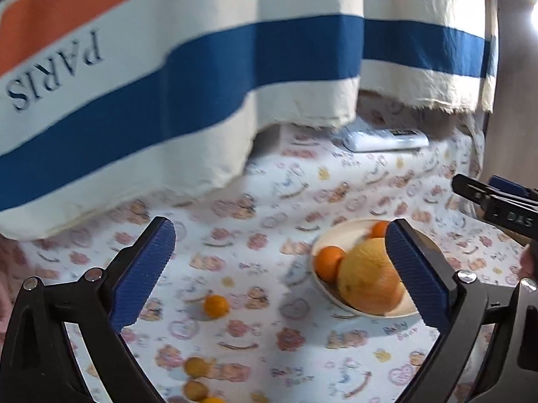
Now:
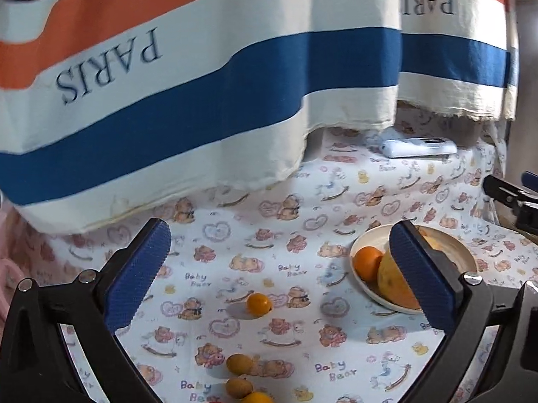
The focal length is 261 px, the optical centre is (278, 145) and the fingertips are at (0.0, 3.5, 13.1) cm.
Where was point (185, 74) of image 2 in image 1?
[126, 76]
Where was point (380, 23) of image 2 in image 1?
[338, 10]
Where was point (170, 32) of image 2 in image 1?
[111, 31]
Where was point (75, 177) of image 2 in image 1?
[32, 184]
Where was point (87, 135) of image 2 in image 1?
[40, 142]
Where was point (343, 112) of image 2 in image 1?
[296, 107]
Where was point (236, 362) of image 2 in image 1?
[194, 365]
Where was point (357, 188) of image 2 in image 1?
[317, 186]
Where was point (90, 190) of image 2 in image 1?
[46, 197]
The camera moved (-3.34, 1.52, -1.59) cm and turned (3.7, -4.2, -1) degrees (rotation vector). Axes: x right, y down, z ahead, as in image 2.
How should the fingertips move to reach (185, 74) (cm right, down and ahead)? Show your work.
Same point in image 1: (126, 76)
Lens distortion: too large to triangulate
Depth ≈ 23.0 cm
Right of the camera ≈ -8.8 cm
Down from the camera ≈ -6.7 cm
Offset = (right, down, depth) - fingertips = (-8.8, -6.7, 23.0) - (0.0, 3.5, 13.1) = (-8.8, -10.2, 9.9) cm
Between the fingers? no
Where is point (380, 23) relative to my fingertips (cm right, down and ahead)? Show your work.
Same point in image 1: (338, 10)
Lens distortion: too large to triangulate
Depth ≈ 23.5 cm
Right of the camera ≈ 10.6 cm
Down from the camera ≈ -12.6 cm
Offset = (right, down, depth) - fingertips = (10.6, -12.6, 23.5) - (0.0, 3.5, 13.1) = (10.6, -16.1, 10.4) cm
Between the fingers? no
